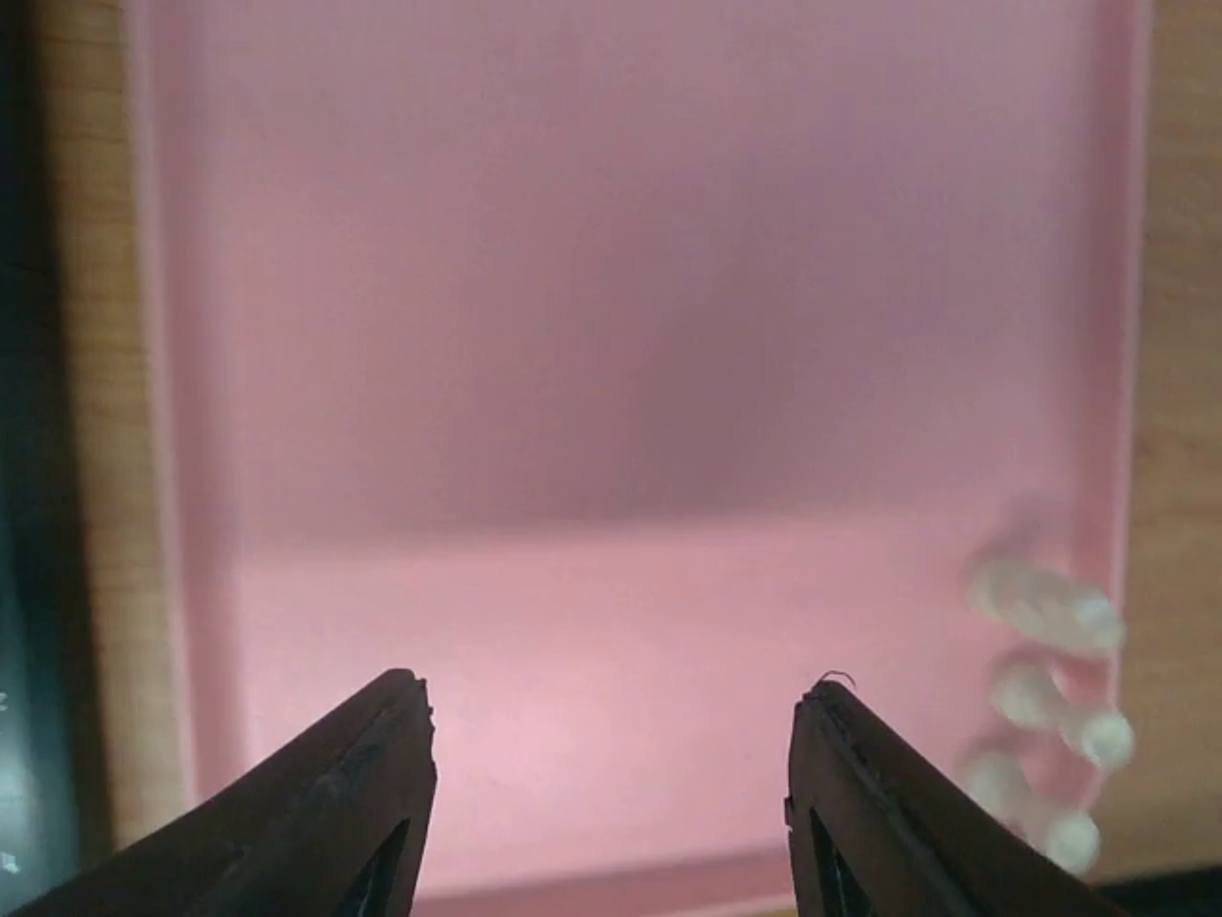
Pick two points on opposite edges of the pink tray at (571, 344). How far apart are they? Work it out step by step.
True size ≈ 24.0 cm
Edges: (165, 458), (1129, 458)
Size in pixels = 1129 - 165 = 964 px
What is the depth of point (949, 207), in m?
0.184
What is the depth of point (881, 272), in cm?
18.2
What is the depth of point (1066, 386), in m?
0.195
